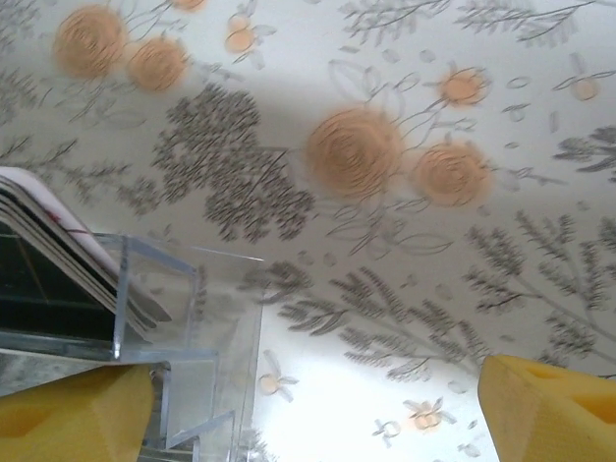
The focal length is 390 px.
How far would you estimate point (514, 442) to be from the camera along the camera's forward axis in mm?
80

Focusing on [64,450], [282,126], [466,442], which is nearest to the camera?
[64,450]

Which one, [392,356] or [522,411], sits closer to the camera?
[522,411]

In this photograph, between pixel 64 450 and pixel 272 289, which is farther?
pixel 272 289

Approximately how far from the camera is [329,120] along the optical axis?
6.68 inches

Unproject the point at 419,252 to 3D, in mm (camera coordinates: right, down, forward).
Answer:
(46, 9, 157)

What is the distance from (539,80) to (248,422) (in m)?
0.188

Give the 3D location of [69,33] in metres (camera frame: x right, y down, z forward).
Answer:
(-0.123, -0.102, 0.196)

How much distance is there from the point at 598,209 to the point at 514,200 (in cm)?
3.2

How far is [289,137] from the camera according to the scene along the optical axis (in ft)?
0.563

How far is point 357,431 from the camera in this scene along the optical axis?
152 millimetres

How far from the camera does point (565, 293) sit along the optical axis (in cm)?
14.7

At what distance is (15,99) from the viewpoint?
0.645ft

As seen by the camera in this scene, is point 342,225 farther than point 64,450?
Yes

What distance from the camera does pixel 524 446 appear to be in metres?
0.076

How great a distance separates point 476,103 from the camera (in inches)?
6.33

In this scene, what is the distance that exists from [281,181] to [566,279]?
0.122 m

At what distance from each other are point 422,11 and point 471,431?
177 millimetres

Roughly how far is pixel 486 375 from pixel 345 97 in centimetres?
12.5

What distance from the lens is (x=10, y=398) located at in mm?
72

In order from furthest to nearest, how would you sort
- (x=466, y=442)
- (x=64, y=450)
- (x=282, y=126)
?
(x=282, y=126) → (x=466, y=442) → (x=64, y=450)

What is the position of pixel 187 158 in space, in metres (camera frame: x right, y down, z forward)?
(-0.056, -0.033, 0.178)

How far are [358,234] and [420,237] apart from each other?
1.02 inches
